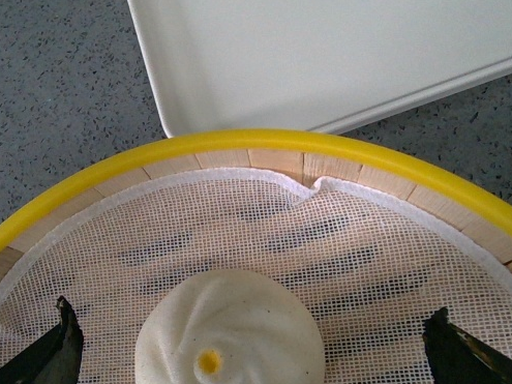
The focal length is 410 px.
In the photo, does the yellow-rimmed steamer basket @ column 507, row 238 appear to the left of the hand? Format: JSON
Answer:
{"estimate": false}
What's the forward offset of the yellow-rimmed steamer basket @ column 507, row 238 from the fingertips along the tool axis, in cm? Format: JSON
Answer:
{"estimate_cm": 1.7}
